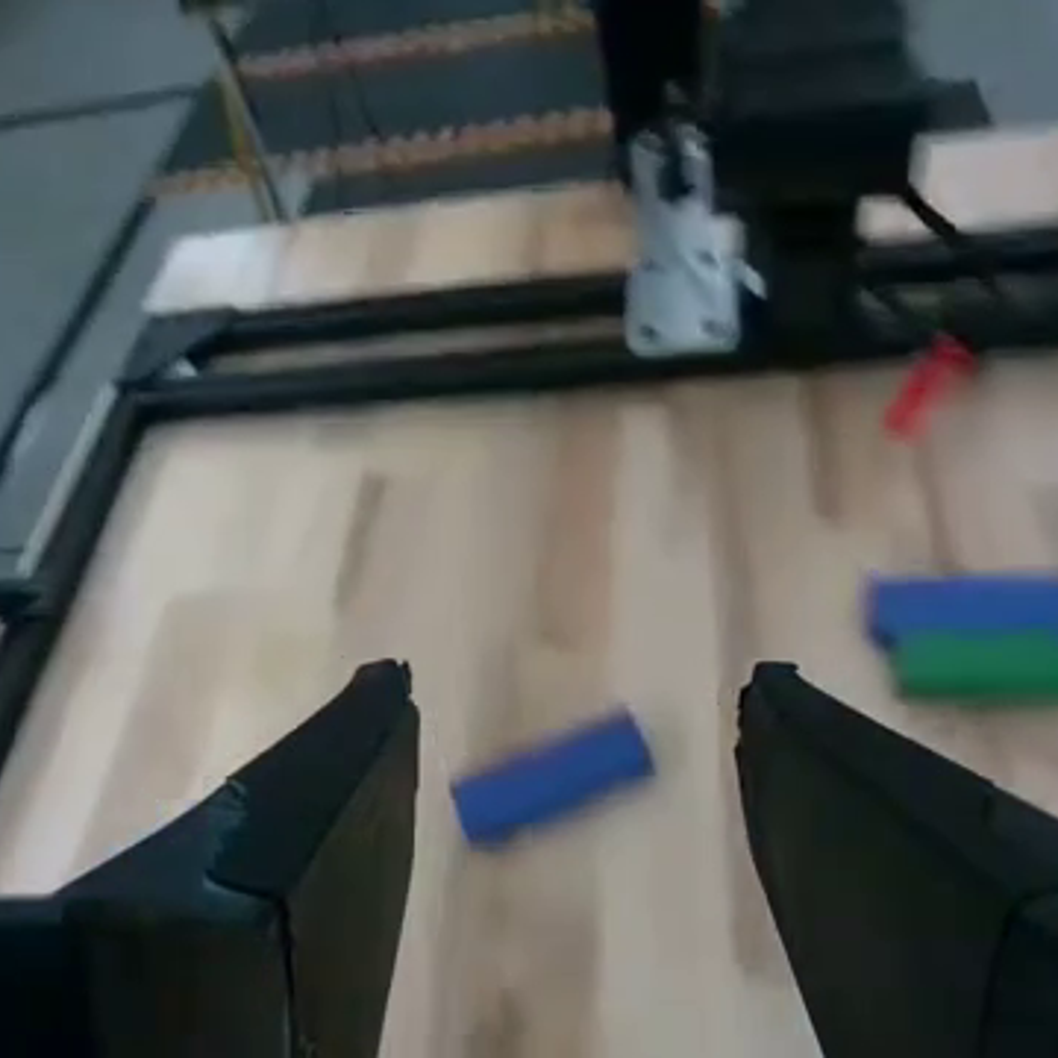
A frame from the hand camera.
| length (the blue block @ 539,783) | 7.5 cm |
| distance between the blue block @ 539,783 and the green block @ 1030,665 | 18.3 cm |
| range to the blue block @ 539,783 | 35.7 cm |
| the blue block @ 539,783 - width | 2.6 cm |
